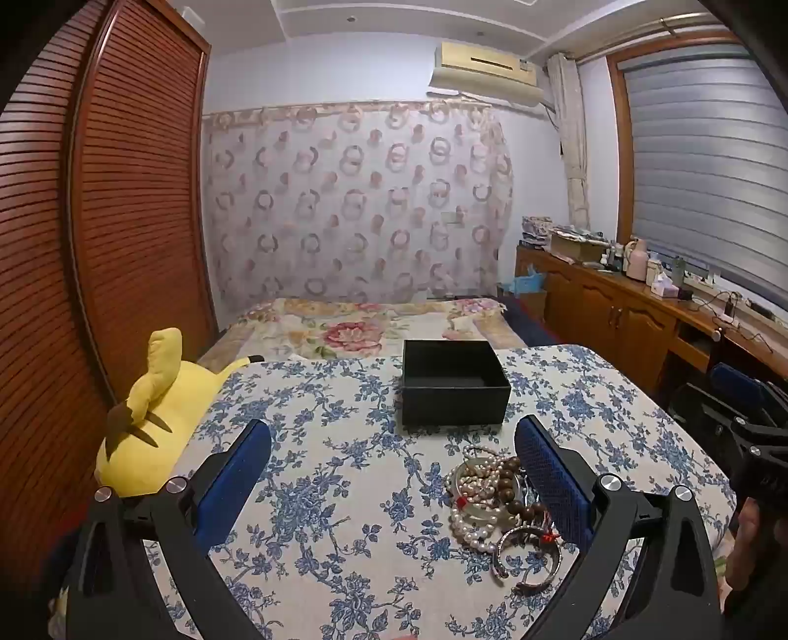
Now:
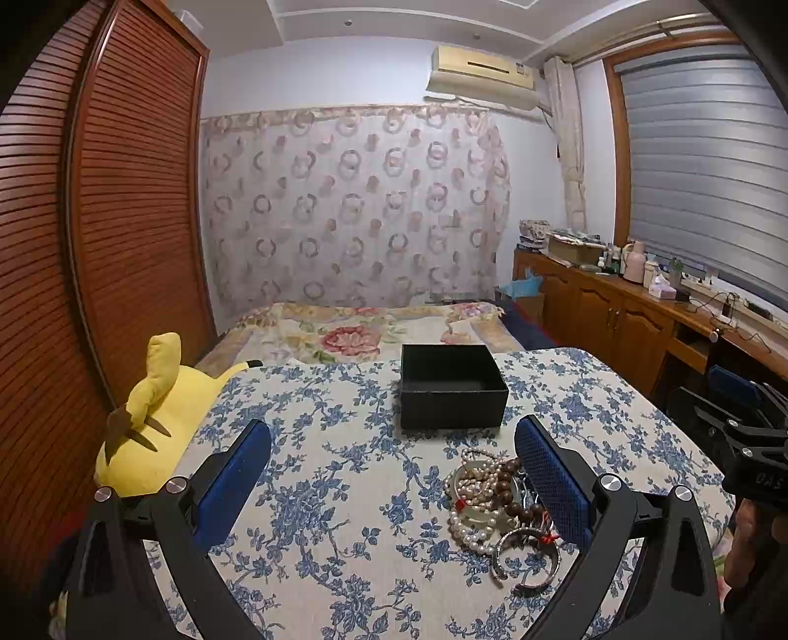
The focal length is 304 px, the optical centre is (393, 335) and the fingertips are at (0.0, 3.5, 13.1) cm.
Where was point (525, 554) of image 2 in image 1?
[526, 552]
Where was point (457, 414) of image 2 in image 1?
[459, 410]
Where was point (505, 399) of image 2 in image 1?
[507, 395]
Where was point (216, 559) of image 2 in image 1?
[215, 556]
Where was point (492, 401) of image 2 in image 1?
[494, 398]
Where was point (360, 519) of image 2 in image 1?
[361, 515]
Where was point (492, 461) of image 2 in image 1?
[494, 458]
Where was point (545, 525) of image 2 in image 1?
[546, 523]
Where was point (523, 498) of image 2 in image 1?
[524, 496]
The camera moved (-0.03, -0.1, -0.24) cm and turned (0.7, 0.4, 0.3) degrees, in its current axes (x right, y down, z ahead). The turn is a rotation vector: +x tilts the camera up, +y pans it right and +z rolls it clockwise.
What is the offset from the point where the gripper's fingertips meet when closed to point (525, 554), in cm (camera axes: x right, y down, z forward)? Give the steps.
Same point in image 1: (526, 552)
Lens distortion: too large to triangulate
Depth by eye: about 19.3 cm
Right of the camera: about 11.4 cm
Down from the camera: about 19.0 cm
From the fingertips = (right, down, depth) - fingertips = (11.4, 19.0, 19.3) - (0.0, 3.5, 13.1) = (11.4, 15.5, 6.2) cm
Between the fingers? no
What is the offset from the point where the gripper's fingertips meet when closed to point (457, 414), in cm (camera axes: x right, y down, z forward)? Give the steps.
Same point in image 1: (459, 410)
Lens distortion: small
With the camera's turn undone = (459, 410) rotated by (-0.7, -0.4, -0.3) degrees = (457, 413)
Parallax in y = 413 - 414 = -1 px, too small to triangulate
Depth by eye: about 35.0 cm
Right of the camera: about 7.7 cm
Down from the camera: about 9.5 cm
From the fingertips = (right, down, depth) - fingertips = (7.7, 9.5, 35.0) - (0.0, 3.5, 13.1) = (7.7, 6.0, 21.9) cm
Between the fingers? no
